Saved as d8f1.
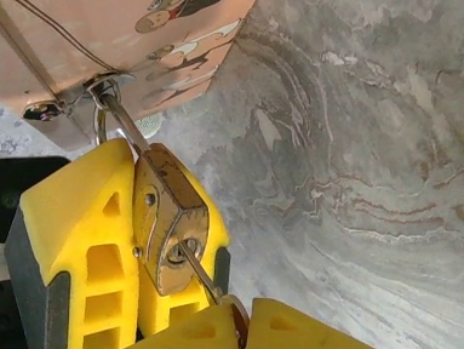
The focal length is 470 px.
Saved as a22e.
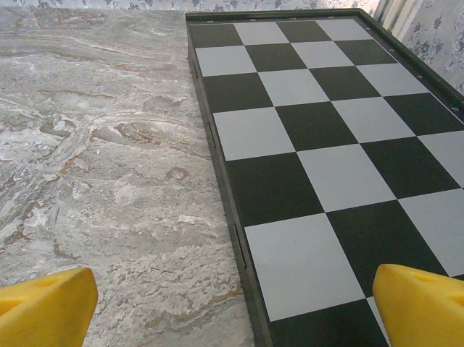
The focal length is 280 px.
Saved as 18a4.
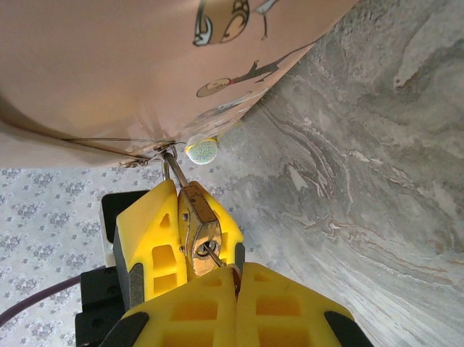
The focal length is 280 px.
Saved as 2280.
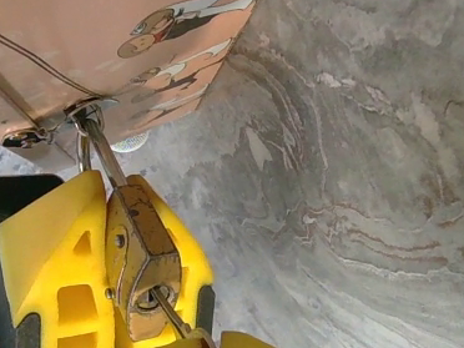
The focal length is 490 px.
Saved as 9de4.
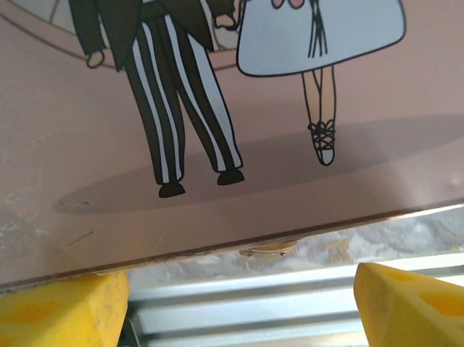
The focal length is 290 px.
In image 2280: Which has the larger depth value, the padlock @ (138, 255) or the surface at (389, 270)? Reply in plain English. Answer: The surface at (389, 270) is farther.
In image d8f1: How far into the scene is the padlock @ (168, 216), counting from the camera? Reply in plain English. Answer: Estimated at 12 cm.
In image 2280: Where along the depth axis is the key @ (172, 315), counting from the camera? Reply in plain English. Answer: Approximately 12 cm.
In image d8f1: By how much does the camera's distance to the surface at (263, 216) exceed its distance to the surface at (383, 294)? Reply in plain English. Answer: The surface at (263, 216) is farther by 11 cm.
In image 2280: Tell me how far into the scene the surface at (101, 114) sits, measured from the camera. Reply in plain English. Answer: Looks like 16 cm.
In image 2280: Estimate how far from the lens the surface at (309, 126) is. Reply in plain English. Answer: It's roughly 14 cm from the lens.
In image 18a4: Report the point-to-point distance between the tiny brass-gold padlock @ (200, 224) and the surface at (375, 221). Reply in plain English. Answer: Straight line: 7 cm.
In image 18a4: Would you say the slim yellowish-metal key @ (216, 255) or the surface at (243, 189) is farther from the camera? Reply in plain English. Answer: The surface at (243, 189) is more distant.
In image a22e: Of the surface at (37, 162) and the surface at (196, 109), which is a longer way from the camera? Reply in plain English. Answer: That would be the surface at (196, 109).
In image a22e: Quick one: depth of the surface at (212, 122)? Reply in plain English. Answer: That's 17 cm.
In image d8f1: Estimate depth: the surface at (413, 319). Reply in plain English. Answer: 14 cm, roughly.
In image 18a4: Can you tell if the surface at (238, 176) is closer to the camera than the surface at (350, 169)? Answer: No
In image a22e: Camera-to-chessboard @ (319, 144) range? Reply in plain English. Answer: Roughly 16 cm.
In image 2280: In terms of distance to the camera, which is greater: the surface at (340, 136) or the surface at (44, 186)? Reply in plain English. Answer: That would be the surface at (44, 186).
